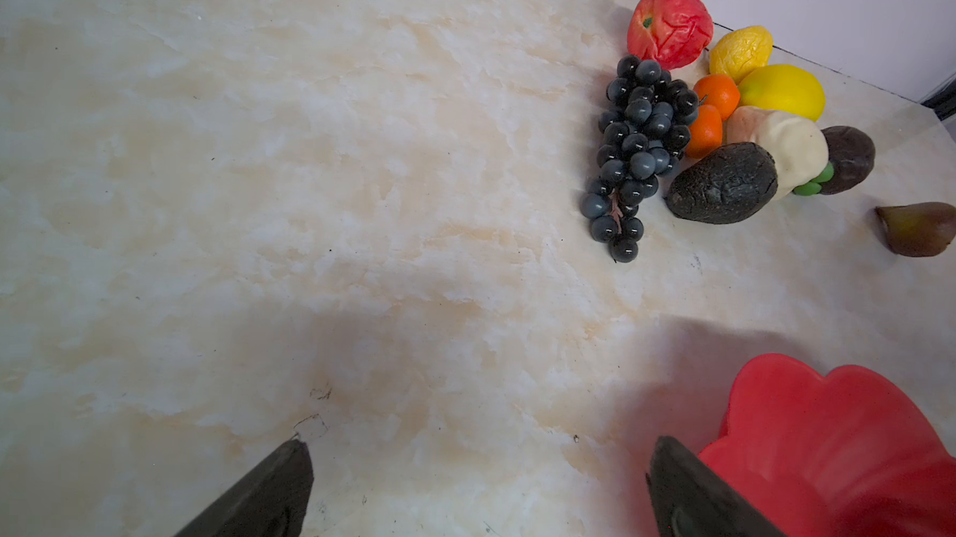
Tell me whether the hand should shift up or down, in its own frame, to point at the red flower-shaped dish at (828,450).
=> down
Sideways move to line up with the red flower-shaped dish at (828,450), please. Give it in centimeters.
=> 22.8 centimeters to the right
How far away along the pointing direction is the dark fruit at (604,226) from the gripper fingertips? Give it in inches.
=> approximately 7.0 inches
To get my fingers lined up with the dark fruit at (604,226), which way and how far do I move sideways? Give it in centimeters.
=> 9.3 centimeters to the right
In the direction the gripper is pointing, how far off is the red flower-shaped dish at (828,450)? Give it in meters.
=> approximately 0.091 meters
